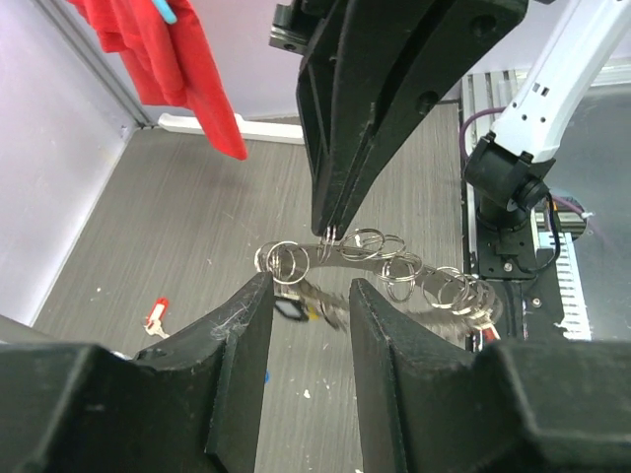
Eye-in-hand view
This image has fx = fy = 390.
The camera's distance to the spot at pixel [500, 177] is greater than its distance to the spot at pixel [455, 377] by 39 cm.
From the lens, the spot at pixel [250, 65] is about 75 cm away.
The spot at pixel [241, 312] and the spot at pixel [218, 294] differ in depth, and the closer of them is the spot at pixel [241, 312].
